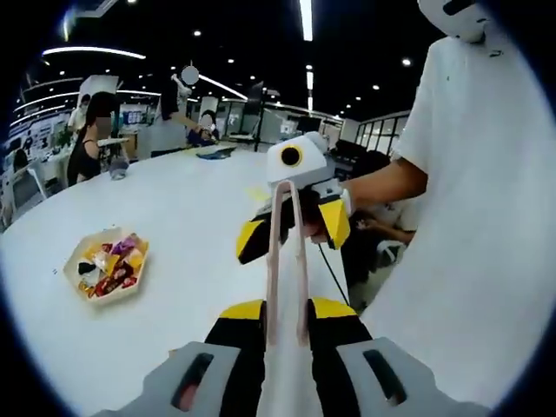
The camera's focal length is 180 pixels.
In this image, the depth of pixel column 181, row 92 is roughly one hundred two centimetres.
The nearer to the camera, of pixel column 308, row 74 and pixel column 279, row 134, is pixel column 308, row 74.
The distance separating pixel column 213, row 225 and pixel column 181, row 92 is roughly one hundred twenty-six centimetres.
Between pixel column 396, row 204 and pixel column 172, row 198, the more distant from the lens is pixel column 396, row 204.
